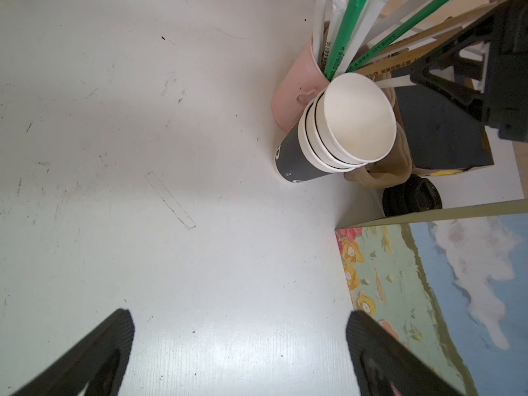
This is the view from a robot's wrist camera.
distance camera to the pink holder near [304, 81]: 27.6 centimeters
lateral gap from the fingertips to the pink holder: right 8.0 centimeters
the pink holder vertical alignment error from the gripper's centerline, hand camera: up 8.5 centimeters
